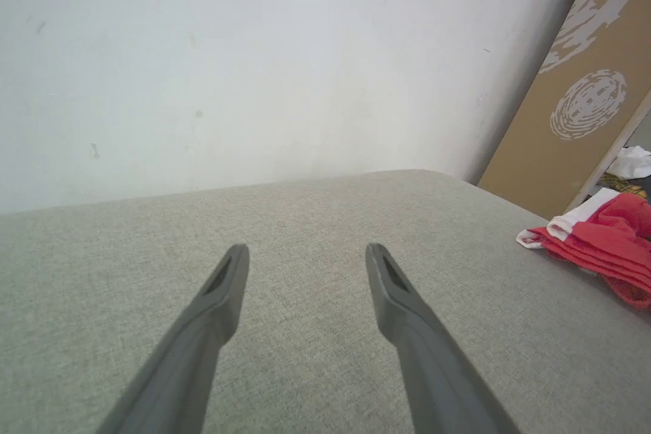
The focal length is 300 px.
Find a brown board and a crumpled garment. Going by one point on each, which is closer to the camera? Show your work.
Brown board: pixel (585, 102), depth ≈ 73.1 cm
Crumpled garment: pixel (622, 252), depth ≈ 25.6 cm
Comparison: 25.6 < 73.1
Answer: crumpled garment
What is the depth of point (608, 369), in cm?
19.0
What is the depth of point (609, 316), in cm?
24.3
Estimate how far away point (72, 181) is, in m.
0.367
